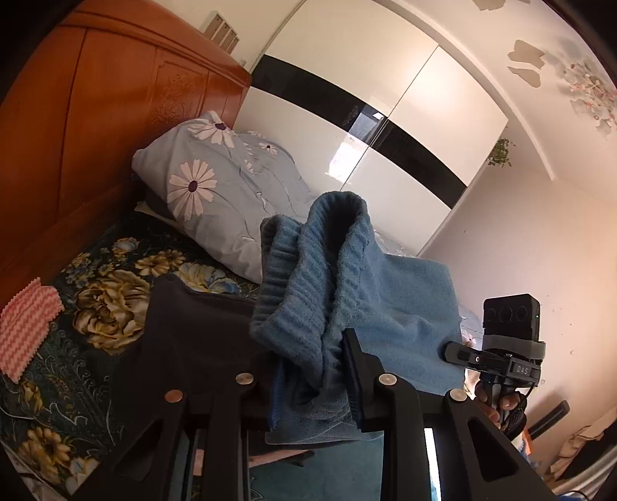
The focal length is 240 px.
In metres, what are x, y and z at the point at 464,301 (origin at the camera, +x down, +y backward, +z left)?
(0.390, -2.574, -1.955)

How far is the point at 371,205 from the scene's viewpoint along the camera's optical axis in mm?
1900

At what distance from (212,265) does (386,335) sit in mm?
579

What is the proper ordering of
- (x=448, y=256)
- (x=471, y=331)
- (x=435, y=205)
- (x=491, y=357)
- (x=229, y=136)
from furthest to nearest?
(x=448, y=256) > (x=435, y=205) > (x=471, y=331) > (x=229, y=136) > (x=491, y=357)

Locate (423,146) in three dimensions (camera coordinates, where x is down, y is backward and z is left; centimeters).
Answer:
(-102.7, -160.0, -91.4)

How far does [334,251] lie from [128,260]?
576 millimetres

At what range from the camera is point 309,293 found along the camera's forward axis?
103mm

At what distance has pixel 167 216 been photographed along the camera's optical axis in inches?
22.76

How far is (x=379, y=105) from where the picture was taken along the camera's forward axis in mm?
1406

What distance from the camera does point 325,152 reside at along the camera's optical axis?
1.621m

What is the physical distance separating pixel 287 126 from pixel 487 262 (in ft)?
8.977

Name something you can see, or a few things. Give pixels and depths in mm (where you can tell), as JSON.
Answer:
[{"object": "folded blue fleece garment", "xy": [331, 293], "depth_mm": 114}, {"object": "pink-and-white zigzag cloth", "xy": [27, 331]}]

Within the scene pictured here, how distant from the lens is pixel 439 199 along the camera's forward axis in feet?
6.160

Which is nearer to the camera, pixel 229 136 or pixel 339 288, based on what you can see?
pixel 339 288

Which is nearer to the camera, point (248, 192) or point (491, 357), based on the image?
point (491, 357)

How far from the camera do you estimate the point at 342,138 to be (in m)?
1.563

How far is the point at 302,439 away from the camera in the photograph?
10.8 centimetres

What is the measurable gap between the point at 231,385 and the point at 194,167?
1.932ft
